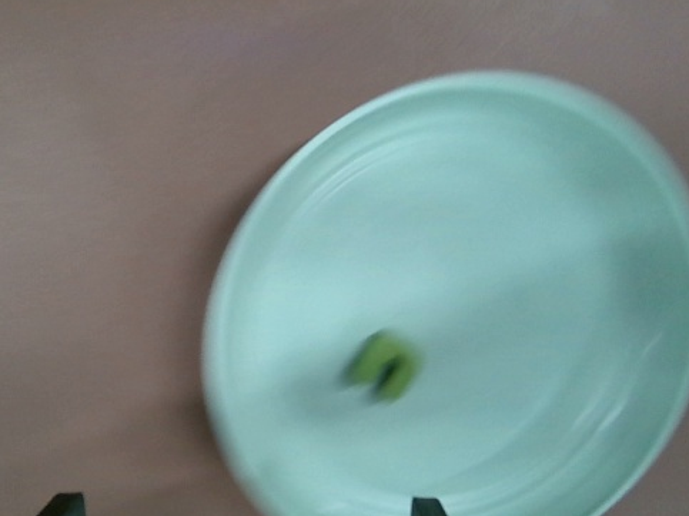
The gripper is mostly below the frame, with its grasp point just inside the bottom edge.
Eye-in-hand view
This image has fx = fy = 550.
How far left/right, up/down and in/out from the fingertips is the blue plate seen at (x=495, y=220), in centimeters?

right by 9.5, up by 8.8 and forward by 7.0

